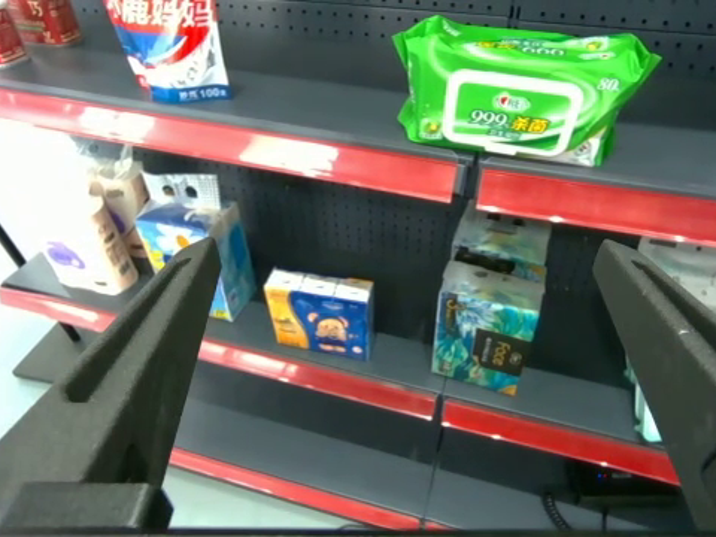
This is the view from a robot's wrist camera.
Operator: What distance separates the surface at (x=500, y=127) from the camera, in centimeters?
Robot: 44.7
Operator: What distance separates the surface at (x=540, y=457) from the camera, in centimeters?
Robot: 99.0
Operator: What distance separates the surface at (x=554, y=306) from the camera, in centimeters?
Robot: 84.4
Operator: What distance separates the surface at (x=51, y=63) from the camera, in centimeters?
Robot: 66.4
